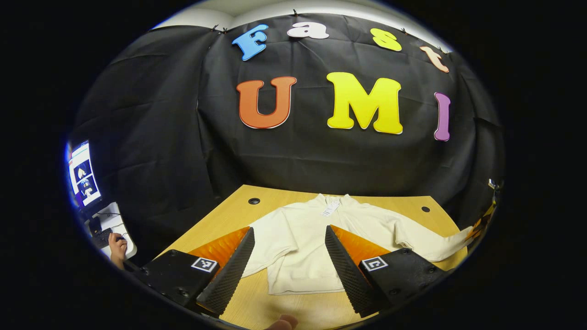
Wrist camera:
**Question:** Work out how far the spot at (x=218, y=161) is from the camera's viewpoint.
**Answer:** 78.3 centimeters

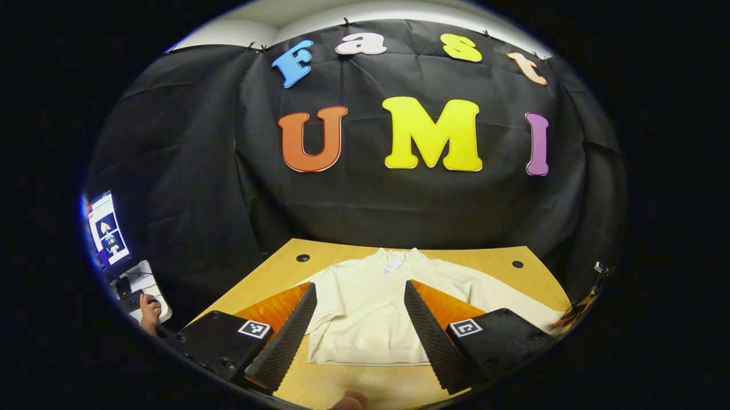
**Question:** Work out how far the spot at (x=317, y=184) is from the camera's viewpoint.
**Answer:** 69.6 centimeters

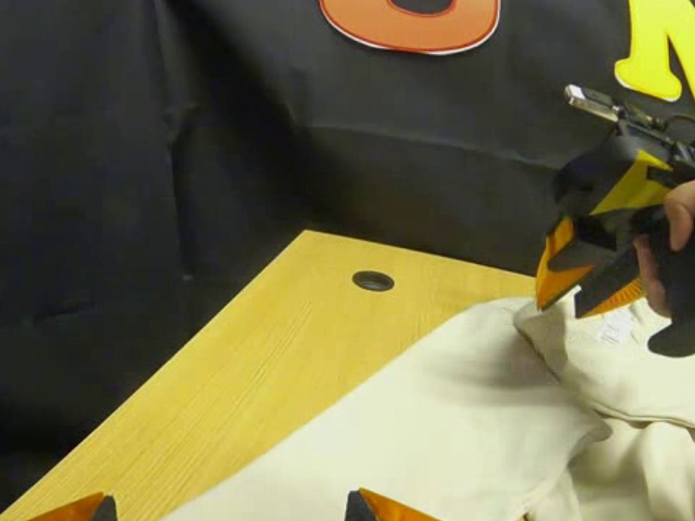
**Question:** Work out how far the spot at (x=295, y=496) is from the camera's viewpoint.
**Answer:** 25.5 centimeters

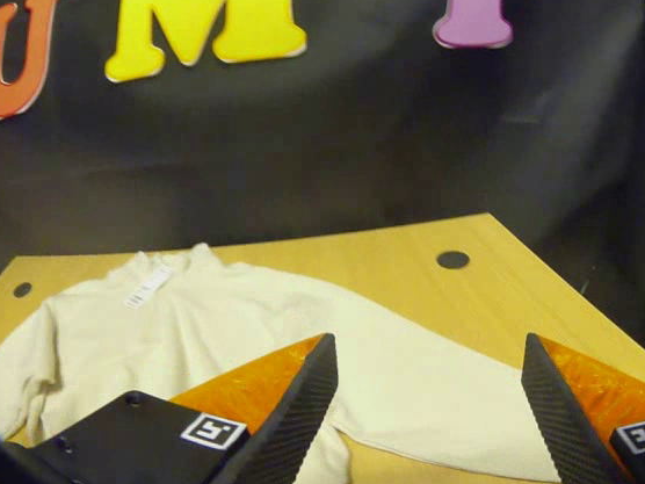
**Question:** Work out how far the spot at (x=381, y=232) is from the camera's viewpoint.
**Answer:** 70.6 centimeters

